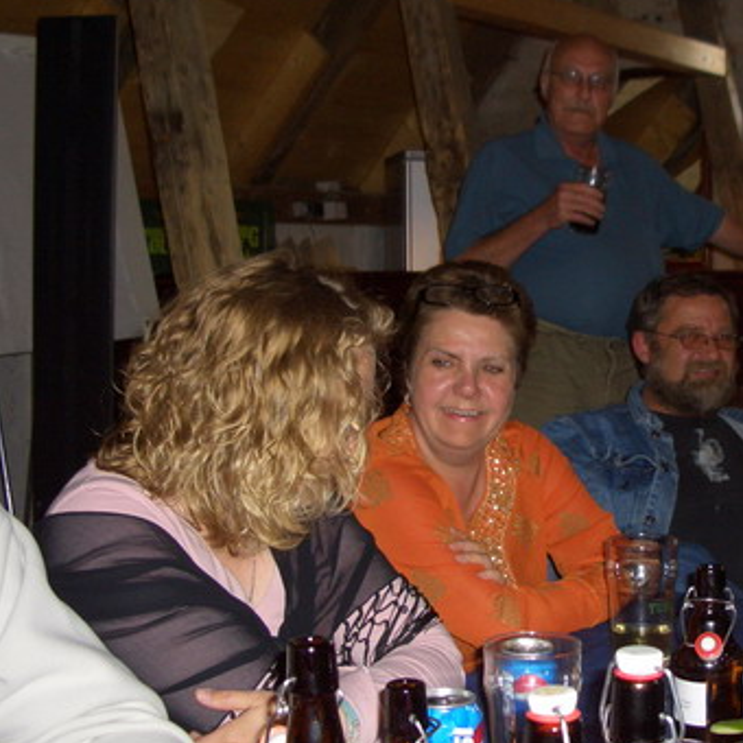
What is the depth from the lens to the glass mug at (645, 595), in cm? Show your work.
Edges: (641, 537), (639, 644)
Physical size across the line of sight ≈ 12.4 cm
Size in the image = √((641 - 639)² + (644 - 537)²) = 107 px
Focal length ≈ 1410 px
Distance from the camera = focal length · physical size / size in the image = 1410 · 12.4 / 107 = 163.4 cm
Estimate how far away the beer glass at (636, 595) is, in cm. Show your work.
Edges: (641, 537), (639, 644)
Physical size across the line of sight ≈ 12.4 cm
Size in the image = √((641 - 639)² + (644 - 537)²) = 107 px
Distance from the camera = focal length · physical size / size in the image = 1410 · 12.4 / 107 = 163.4 cm
